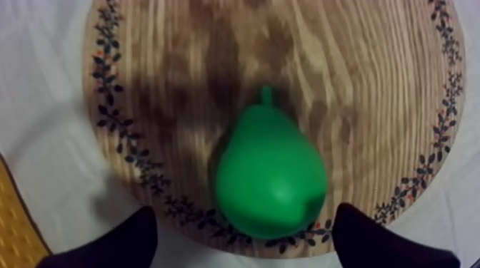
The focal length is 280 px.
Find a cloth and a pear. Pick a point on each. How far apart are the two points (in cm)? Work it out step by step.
Cloth: at (78, 203), depth ≈ 21.8 cm
Pear: at (271, 182), depth ≈ 15.5 cm
Offset across the image ≈ 16.9 cm
Depth offset = 21.8 - 15.5 = 6.3 cm
Distance = √(offset across the image² + depth offset²) = √(16.9² + 6.3²) = 18.0 cm
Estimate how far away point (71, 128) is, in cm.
20.8
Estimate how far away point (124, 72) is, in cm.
19.6
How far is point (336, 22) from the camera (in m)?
0.190
